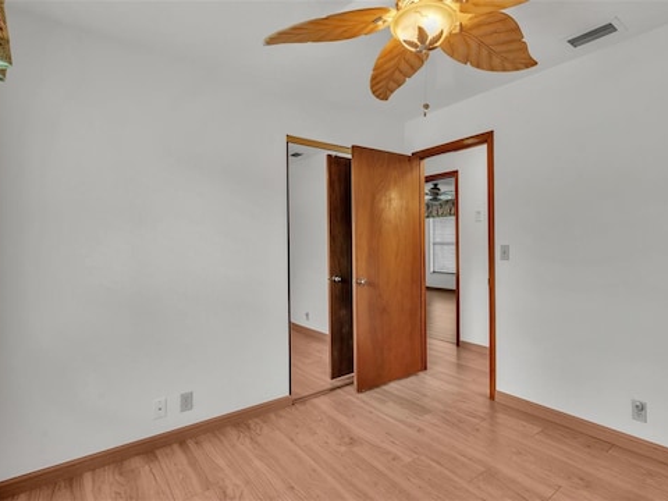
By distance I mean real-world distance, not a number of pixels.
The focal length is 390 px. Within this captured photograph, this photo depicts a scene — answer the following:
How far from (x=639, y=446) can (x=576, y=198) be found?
4.96ft

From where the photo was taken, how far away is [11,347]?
2079 millimetres

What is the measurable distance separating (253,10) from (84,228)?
146 cm

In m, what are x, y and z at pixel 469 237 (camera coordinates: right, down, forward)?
(1.59, -0.15, 4.35)

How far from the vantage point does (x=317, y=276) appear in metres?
4.82

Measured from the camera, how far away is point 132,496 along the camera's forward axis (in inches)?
79.5

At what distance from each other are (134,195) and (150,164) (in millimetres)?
208

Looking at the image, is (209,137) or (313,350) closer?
(209,137)

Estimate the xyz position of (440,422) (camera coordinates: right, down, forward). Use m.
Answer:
(0.73, 1.17, 2.57)

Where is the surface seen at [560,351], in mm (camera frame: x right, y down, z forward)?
(1531, 682, 2468)

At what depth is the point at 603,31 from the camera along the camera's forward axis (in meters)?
2.00

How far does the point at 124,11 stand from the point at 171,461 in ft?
7.89

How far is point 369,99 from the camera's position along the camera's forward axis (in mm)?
3088

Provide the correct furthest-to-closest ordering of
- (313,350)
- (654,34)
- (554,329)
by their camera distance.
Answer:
(313,350), (554,329), (654,34)

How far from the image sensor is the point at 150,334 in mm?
2443

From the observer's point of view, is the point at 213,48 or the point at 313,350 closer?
the point at 213,48

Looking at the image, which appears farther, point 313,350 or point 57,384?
point 313,350

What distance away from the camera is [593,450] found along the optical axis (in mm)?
2128

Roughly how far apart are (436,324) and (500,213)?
3.00m

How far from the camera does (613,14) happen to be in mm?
1859

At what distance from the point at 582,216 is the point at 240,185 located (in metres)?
2.29

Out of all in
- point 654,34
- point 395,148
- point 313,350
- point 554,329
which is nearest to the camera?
point 654,34

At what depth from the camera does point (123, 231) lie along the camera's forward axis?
2361 millimetres
